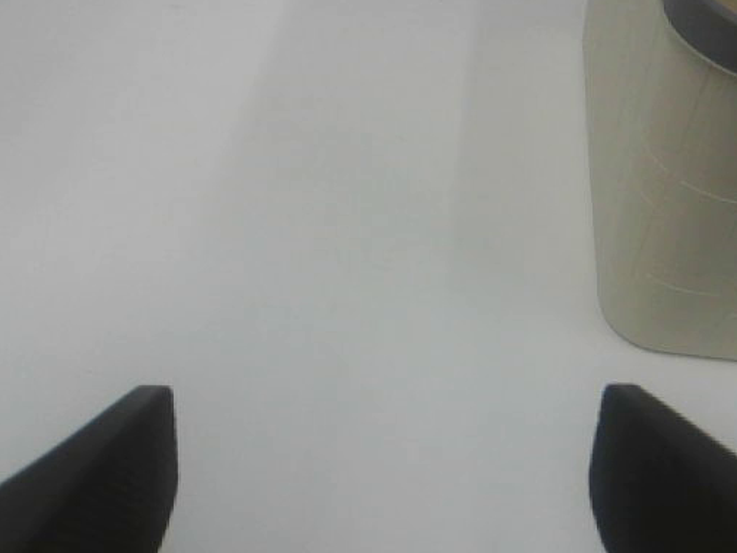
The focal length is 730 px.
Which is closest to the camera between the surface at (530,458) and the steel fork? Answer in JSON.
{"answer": null}
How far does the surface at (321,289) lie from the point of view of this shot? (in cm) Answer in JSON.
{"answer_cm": 42.3}
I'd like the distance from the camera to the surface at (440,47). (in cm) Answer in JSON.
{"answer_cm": 55.8}
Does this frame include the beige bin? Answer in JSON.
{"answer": true}
